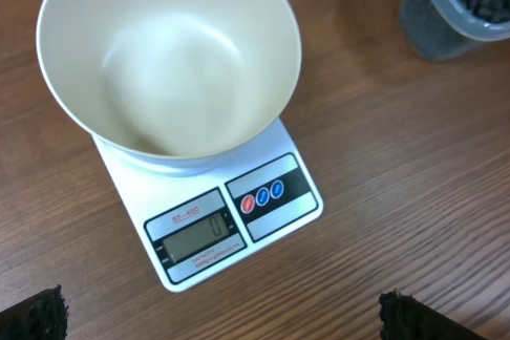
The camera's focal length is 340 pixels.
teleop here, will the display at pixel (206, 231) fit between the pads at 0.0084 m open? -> no
